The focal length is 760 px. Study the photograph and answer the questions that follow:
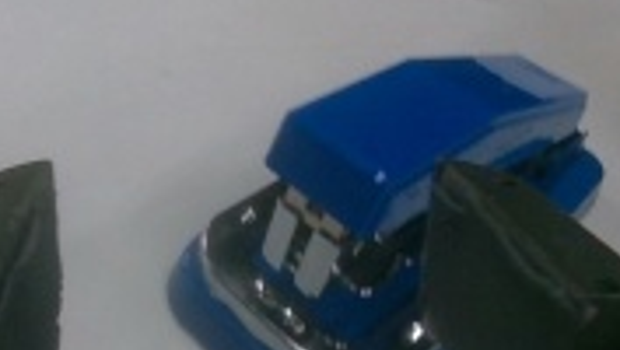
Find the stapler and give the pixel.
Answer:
[408,225]

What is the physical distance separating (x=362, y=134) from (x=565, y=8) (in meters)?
0.23

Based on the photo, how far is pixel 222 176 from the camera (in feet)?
0.68

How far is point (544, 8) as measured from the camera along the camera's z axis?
0.34 meters

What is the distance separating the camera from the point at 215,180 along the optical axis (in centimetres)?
20.6

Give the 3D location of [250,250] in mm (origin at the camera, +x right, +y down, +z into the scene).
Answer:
(-13, 16, 165)

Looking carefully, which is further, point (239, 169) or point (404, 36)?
point (404, 36)

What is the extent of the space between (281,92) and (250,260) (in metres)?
0.09

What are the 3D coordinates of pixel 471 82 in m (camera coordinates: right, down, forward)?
(0.033, -0.020, 0.172)

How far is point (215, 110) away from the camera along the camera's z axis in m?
0.23

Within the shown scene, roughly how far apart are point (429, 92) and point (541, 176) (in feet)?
0.25

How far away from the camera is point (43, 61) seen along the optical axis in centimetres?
22.5

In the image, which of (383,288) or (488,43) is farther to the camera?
(488,43)

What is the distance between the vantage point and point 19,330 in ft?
0.26

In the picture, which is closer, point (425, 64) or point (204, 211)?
point (425, 64)

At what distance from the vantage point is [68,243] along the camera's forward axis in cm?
17.6

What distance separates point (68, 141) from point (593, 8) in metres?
0.24

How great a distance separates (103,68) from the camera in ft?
0.76
